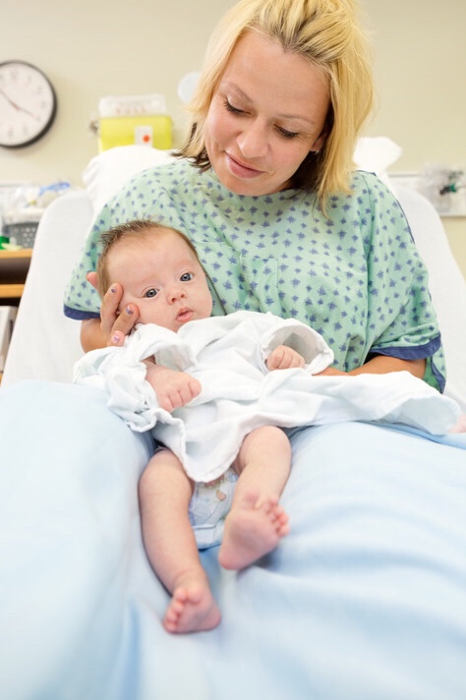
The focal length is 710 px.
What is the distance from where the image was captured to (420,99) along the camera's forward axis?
9.96 ft

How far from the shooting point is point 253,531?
2.17ft

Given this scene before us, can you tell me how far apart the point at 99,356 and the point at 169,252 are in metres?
0.20

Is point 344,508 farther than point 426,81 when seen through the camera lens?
No

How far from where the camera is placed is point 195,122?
144 cm

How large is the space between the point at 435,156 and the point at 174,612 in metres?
2.80

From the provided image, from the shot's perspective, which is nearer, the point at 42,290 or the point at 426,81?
the point at 42,290

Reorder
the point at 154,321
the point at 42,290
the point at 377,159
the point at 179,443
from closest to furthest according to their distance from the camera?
1. the point at 179,443
2. the point at 154,321
3. the point at 42,290
4. the point at 377,159

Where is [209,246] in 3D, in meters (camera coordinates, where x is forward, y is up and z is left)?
(1.29, 0.19, 0.04)

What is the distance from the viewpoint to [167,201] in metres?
1.35

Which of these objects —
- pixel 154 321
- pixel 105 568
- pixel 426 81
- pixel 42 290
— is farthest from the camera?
pixel 426 81

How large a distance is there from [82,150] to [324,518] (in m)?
2.82

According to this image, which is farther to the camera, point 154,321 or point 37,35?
point 37,35

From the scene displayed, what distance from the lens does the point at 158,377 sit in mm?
923

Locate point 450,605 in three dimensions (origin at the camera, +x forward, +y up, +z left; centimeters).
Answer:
(55, -19, -17)

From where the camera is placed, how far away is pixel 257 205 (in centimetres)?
134

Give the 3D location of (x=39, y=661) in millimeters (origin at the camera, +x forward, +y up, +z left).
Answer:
(478, -206, 128)

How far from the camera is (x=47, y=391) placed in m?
0.83

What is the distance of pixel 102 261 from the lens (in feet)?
3.81

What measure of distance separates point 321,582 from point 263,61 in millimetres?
868

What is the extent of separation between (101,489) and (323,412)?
0.33 m

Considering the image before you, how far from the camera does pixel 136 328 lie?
1.10 metres

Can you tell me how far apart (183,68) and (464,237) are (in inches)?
56.5
